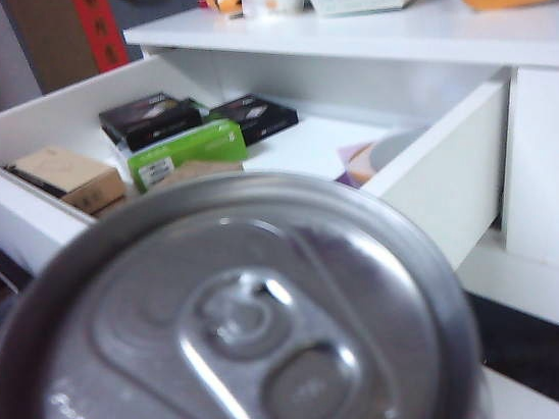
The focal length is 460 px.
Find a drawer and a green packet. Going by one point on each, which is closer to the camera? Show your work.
Drawer: pixel (444, 182), depth ~ 36.2 cm
Green packet: pixel (214, 142), depth ~ 58.0 cm
Depths: 36.2 < 58.0
Answer: drawer
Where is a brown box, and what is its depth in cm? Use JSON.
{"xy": [81, 180], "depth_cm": 47.7}
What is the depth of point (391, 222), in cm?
26.1
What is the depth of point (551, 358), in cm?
50.2
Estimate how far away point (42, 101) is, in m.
0.605
